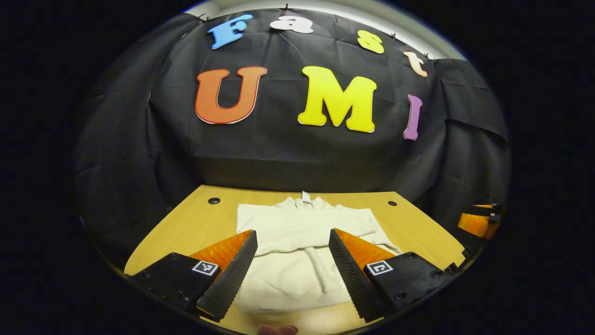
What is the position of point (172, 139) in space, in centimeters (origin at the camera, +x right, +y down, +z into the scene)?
(-55.5, -15.9, 47.8)

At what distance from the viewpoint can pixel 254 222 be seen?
0.382 meters

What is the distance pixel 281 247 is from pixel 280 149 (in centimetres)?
40.4

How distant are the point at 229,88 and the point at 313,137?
0.422 metres

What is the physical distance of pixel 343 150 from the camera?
0.604 metres

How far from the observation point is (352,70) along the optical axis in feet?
1.617

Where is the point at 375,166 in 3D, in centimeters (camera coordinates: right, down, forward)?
(38.7, -2.2, 65.6)

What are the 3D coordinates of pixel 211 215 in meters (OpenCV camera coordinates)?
(-0.283, 0.168, 0.418)

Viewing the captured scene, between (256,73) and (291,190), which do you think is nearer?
(256,73)

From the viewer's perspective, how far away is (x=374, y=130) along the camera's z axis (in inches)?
23.09

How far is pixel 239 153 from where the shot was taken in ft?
1.835

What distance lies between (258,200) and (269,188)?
101mm

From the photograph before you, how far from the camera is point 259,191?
0.652 metres

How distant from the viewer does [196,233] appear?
317mm

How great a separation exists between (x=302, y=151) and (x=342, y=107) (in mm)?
268

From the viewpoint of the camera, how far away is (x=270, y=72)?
474mm

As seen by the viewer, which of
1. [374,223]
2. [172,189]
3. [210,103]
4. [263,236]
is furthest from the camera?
[172,189]

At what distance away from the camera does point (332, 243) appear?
12.9cm

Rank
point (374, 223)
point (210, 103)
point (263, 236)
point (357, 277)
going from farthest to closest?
point (210, 103) → point (374, 223) → point (263, 236) → point (357, 277)

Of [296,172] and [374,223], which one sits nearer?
[374,223]

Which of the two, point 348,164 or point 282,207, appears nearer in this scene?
point 282,207

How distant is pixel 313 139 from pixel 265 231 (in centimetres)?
41.9

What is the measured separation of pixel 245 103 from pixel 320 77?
32.5cm
